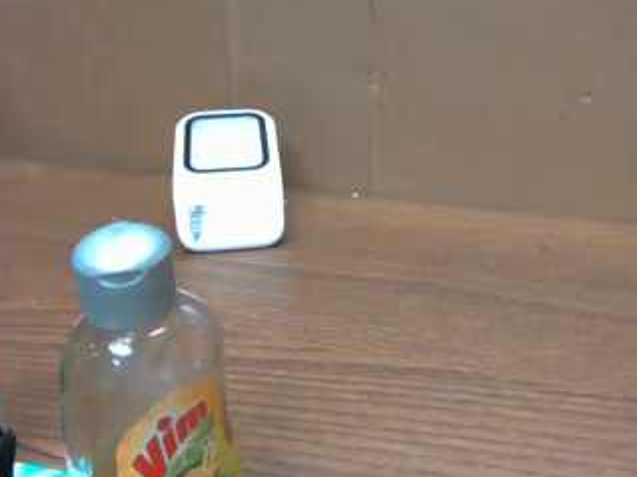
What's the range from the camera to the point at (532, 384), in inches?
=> It's about 15.4 in away.
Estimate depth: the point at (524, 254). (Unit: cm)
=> 54.0 cm from the camera.
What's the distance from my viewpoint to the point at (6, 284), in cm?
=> It's about 52.2 cm away.
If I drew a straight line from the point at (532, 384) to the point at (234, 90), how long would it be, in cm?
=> roughly 41.7 cm
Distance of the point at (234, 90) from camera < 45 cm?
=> no
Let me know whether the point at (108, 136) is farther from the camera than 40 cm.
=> yes
